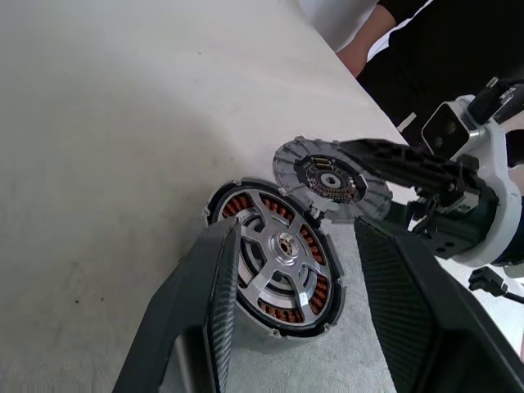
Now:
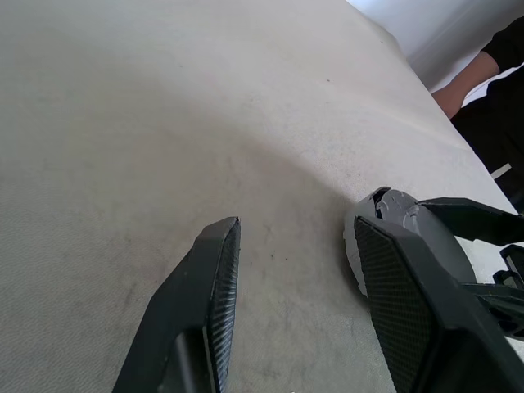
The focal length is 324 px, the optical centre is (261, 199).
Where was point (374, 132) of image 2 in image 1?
[256, 105]
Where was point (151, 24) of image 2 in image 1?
out of view
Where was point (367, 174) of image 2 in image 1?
[241, 157]
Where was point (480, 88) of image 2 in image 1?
[381, 40]
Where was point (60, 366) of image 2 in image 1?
out of view
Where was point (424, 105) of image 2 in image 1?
[324, 65]
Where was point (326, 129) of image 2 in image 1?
[188, 112]
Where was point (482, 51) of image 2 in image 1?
[378, 5]
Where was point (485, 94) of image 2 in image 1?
[387, 46]
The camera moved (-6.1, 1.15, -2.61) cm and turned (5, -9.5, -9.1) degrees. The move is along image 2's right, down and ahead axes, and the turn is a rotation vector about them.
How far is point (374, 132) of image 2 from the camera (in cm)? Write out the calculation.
Same point in image 1: (256, 105)
Lens distortion: small
Corrected for the turn = (256, 105) rotated by (-5, 9.5, 9.1) degrees = (322, 138)
Parallax in x = 322 - 374 = -52 px
Pixels from centre = 322 - 261 = 61 px
Depth = (focal length * move right - pixels from centre * move ahead) / parallax = (324 * (-6.1) - 61 * (-2.61)) / (-52) = (-1976.4 - (-159.21)) / (-52) = -1817.19 / (-52) = 34.9 cm
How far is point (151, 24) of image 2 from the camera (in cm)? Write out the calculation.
Same point in image 1: out of view, so can't triangulate
Estimated depth: about 21.1 cm
